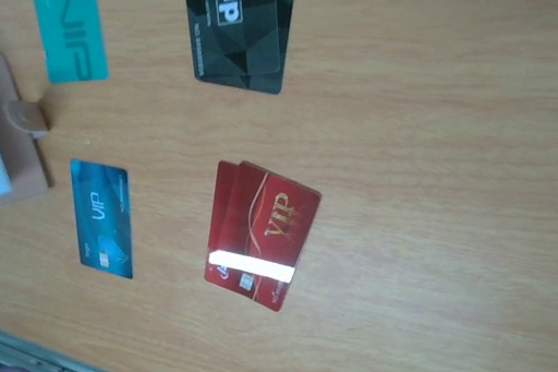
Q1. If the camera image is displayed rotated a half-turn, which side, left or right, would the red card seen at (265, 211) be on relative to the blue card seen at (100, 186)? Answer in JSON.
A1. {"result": "left"}

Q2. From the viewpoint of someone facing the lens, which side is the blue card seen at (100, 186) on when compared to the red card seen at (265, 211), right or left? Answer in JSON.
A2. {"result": "right"}

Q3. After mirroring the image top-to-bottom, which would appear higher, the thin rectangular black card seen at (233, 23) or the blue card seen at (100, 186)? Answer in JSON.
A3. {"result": "the blue card"}

